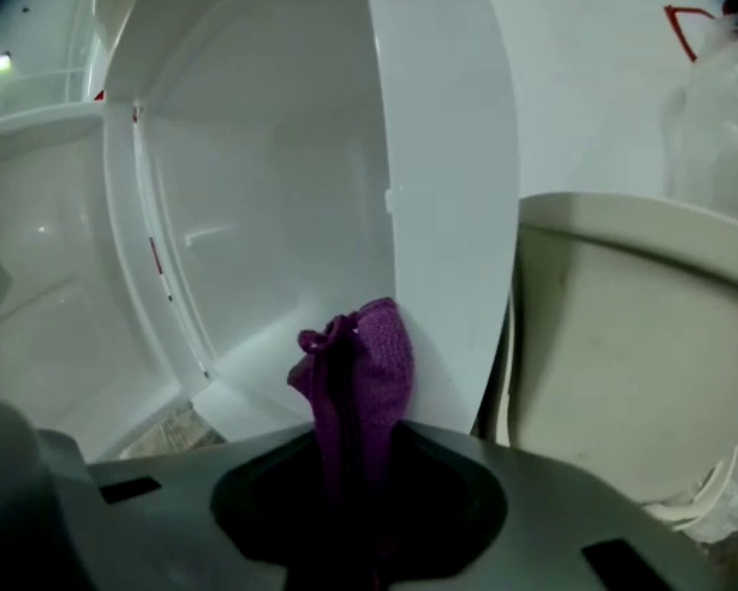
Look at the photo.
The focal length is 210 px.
Query: does the point at (291, 440) sit further than 10 cm away from the lens
True or false?
Result: False.
Query: distance camera the crumpled purple knitted cloth
Result: Roughly 8.3 cm.
